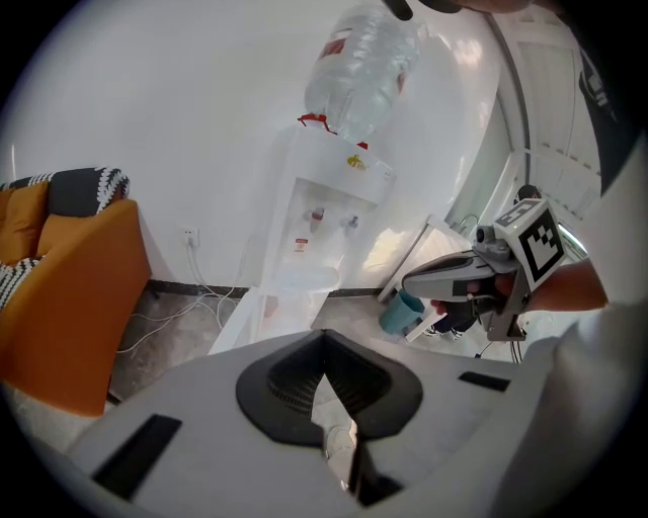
Find which of the cabinet door at [240, 316] and the point at [320, 279] lies farther from the camera. -> The point at [320, 279]
Depth reading at the point at [441, 249] (cm)? -> 87.5 cm
please estimate depth for the point at [294, 257]
Report lengths in cm. -> 43.5 cm
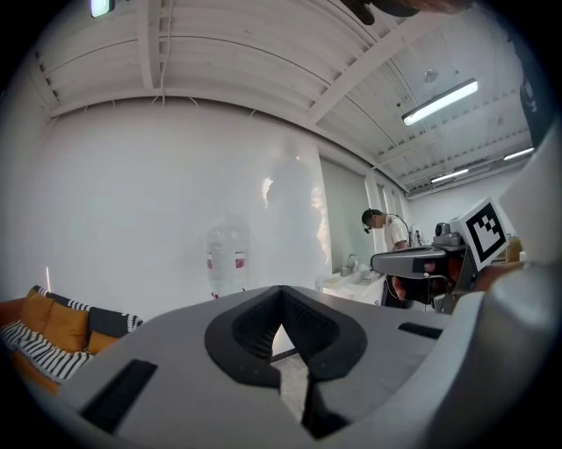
Find which of the point at [376, 139] and the bottle at [225, 258] lies farther from the camera. -> The point at [376, 139]
Depth reading at the point at [364, 238] (cm)? -> 211.1 cm
please estimate depth for the point at [304, 207]
Report lengths in cm. -> 140.4 cm
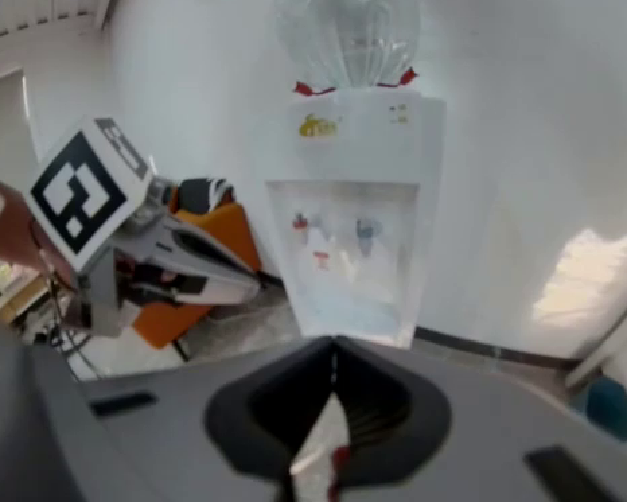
Find which of the point at [450, 242] and the point at [392, 181] lies farther from the camera. -> The point at [450, 242]
Depth reading at the point at [314, 150] (cm)? -> 24.9 cm
please estimate depth for the point at [211, 152]
Report lengths in cm. -> 87.8 cm
